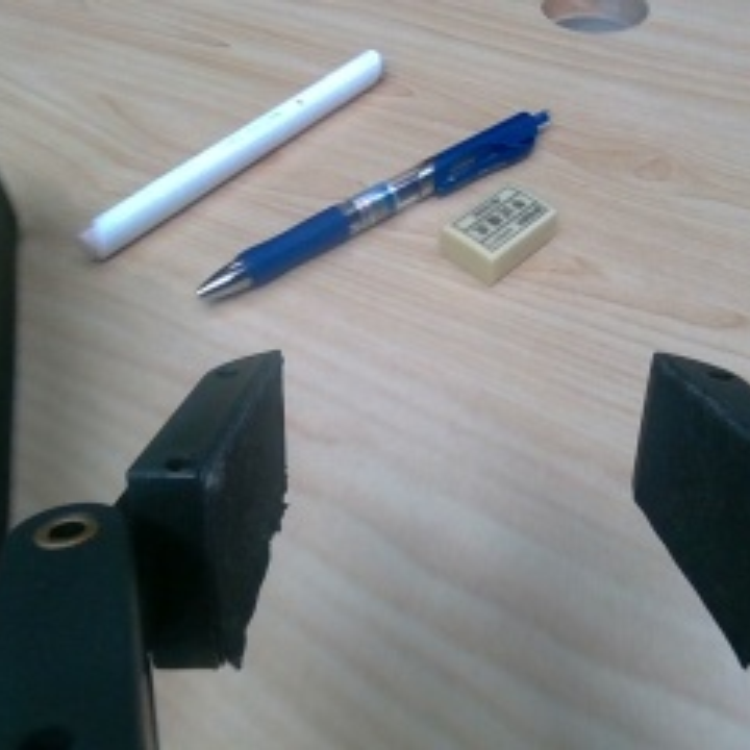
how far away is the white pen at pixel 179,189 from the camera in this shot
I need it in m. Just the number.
0.242

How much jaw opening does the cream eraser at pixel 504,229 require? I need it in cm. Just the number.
2.4

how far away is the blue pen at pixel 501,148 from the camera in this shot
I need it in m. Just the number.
0.249

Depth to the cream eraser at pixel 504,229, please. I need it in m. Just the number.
0.220

